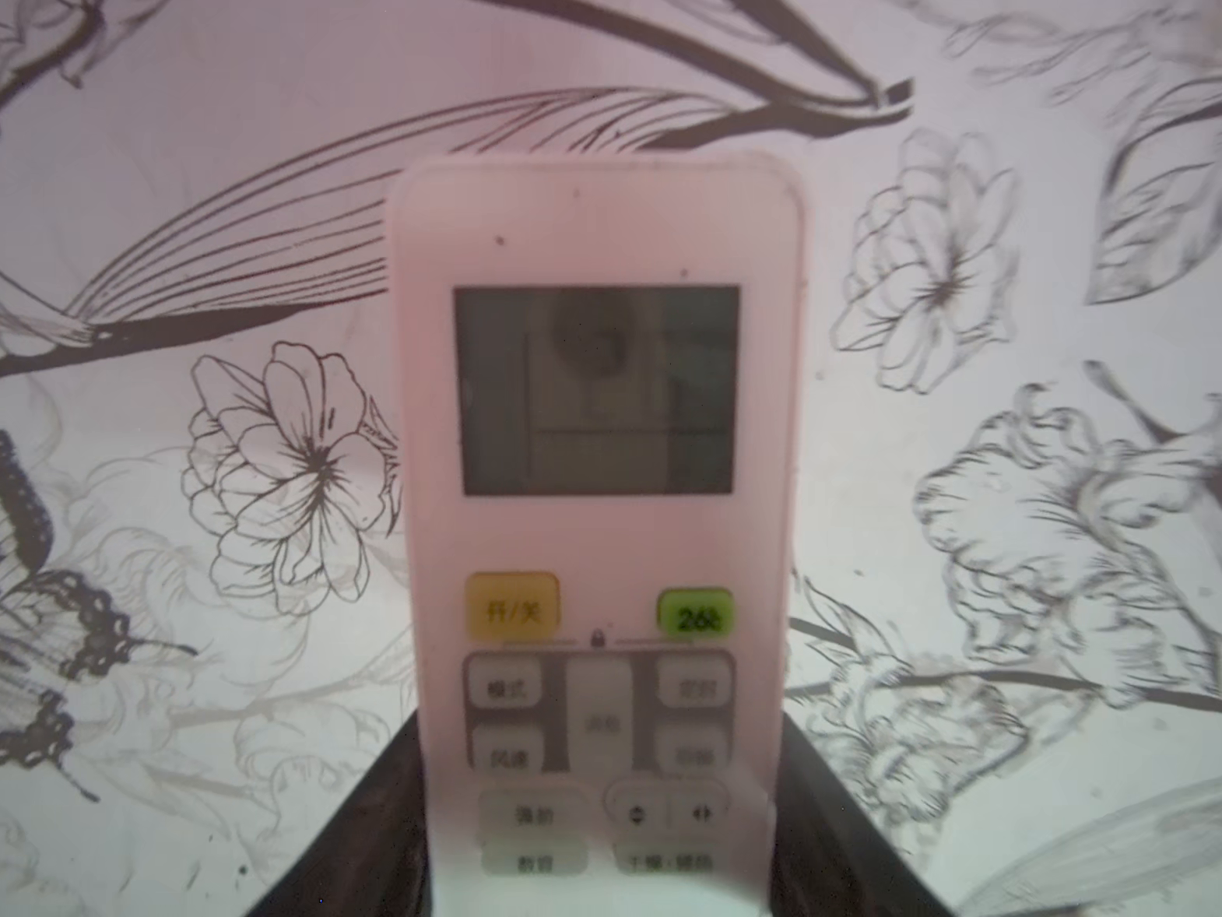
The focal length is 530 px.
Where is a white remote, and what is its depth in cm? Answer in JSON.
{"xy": [597, 500], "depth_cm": 6.4}
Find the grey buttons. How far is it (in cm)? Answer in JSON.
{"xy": [510, 689], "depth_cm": 6.8}
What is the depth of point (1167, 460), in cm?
16.6
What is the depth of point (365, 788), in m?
0.063
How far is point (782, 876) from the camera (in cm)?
6.1
